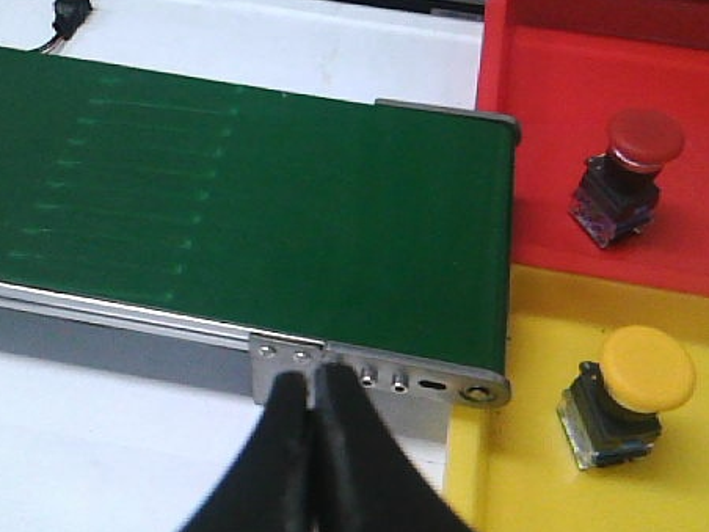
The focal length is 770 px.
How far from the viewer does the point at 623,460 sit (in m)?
0.375

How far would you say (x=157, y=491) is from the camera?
363mm

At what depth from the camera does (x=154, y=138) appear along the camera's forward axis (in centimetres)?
39.1

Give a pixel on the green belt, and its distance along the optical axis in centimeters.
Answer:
(160,196), 37.2 centimeters

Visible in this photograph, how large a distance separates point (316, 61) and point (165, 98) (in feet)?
0.505

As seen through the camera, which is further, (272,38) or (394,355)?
(272,38)

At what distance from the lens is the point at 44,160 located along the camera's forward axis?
14.92 inches

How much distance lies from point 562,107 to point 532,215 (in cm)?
9.9

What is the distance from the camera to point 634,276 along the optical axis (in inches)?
16.03

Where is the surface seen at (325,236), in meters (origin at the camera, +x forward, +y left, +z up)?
(0.365, 0.014, 0.014)

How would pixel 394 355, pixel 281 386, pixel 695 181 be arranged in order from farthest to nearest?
1. pixel 695 181
2. pixel 394 355
3. pixel 281 386

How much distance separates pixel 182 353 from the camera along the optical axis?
1.324ft

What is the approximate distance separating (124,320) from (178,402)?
6.6cm

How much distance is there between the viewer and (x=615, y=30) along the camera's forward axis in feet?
1.807

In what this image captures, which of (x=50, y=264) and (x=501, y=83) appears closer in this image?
(x=50, y=264)

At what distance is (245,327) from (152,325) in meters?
0.042

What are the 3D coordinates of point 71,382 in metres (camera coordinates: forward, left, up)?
(0.390, 0.144, -0.059)

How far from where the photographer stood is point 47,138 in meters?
0.387
